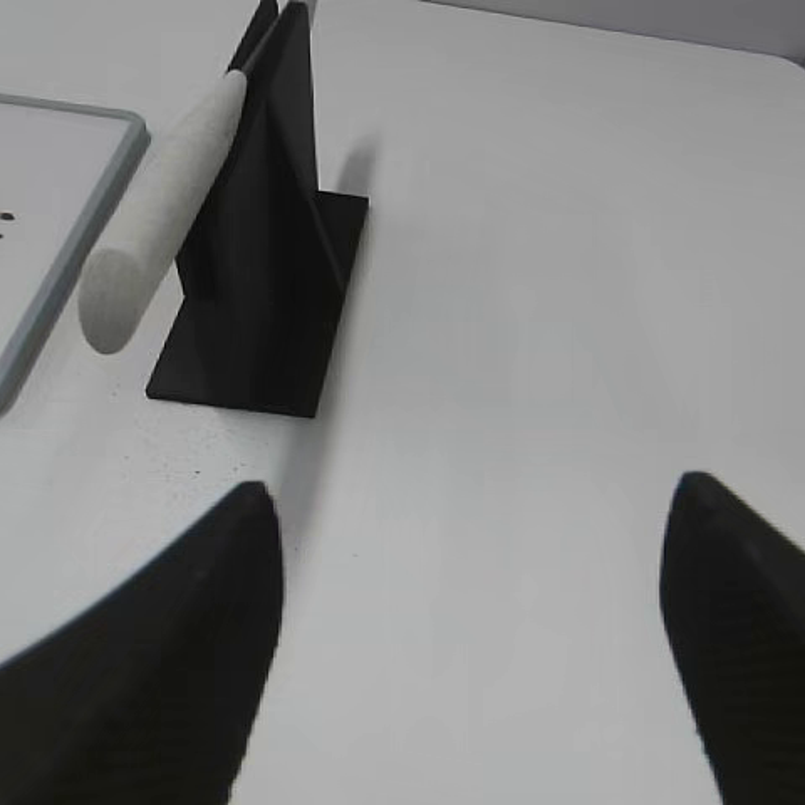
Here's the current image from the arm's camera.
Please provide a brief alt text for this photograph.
A white cylindrical object rests in a black stand on a white surface, with dark gripper fingers in the foreground.
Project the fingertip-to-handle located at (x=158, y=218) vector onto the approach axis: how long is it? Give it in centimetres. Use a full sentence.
The remaining forward travel before the fingers are even with the handle located at (x=158, y=218) is 15.9cm.
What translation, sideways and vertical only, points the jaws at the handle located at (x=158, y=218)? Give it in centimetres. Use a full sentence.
In the plane normal to the approach direction, the tool must move to align with the handle located at (x=158, y=218) by 9.7cm left and 1.0cm up.
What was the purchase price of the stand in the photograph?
The photograph cannot show this.
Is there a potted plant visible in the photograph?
No, there is not.
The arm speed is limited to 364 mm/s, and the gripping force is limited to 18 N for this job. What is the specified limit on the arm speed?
The arm speed is limited to 364 mm/s.
